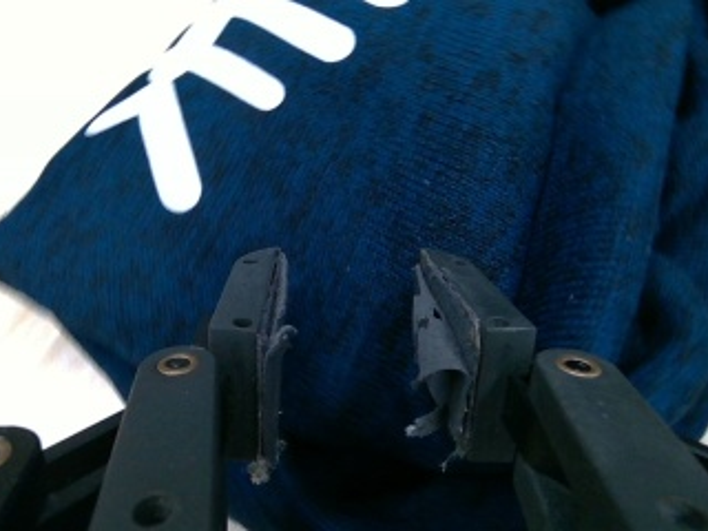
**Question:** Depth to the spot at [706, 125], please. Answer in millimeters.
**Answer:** 168

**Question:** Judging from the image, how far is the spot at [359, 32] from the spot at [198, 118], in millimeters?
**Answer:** 67

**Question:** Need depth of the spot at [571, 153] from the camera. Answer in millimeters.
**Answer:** 153

